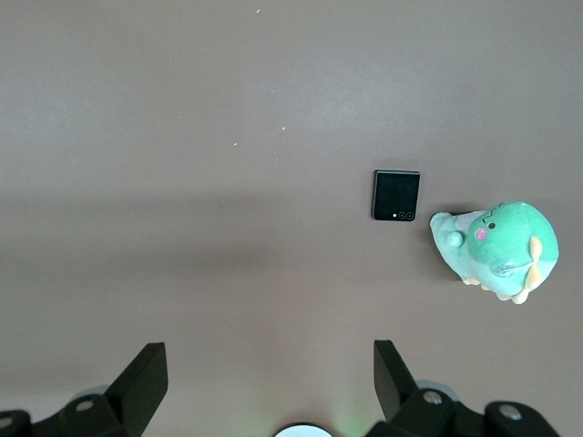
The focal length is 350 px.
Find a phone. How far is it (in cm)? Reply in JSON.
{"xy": [396, 195], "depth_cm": 58.7}
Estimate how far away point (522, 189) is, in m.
0.586
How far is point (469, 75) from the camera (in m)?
0.547
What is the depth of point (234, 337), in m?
0.654
